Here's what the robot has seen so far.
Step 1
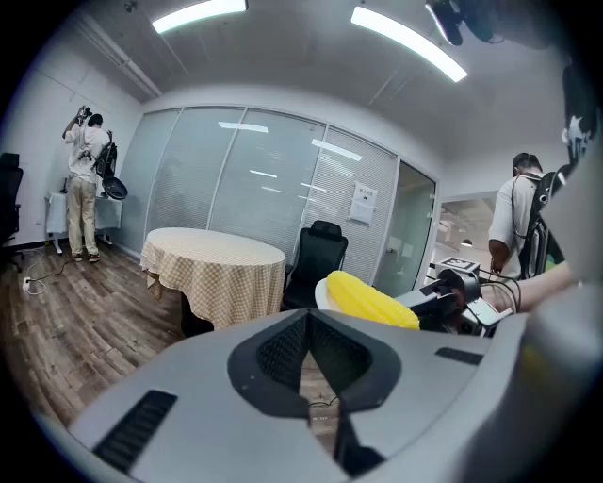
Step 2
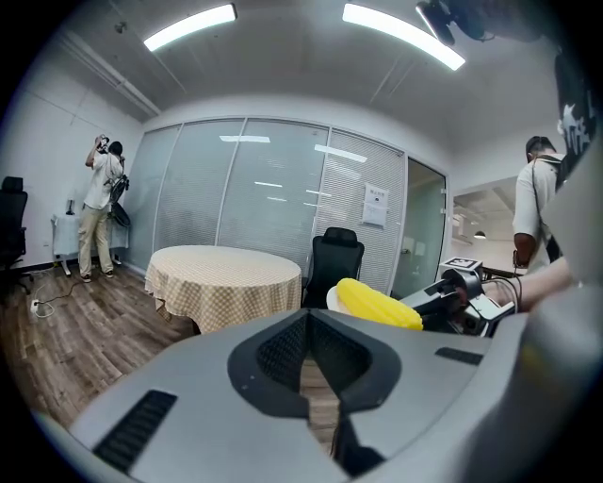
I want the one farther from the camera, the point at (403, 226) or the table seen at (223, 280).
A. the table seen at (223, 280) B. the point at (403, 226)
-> B. the point at (403, 226)
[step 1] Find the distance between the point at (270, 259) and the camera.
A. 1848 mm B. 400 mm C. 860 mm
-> C. 860 mm
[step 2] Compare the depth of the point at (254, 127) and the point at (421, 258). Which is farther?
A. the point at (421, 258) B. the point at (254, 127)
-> A. the point at (421, 258)
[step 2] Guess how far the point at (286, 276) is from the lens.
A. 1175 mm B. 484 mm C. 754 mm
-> C. 754 mm
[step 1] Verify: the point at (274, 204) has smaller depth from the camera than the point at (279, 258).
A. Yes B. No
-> B. No
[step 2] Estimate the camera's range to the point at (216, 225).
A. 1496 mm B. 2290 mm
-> A. 1496 mm
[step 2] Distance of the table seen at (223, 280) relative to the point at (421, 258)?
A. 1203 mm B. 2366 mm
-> B. 2366 mm
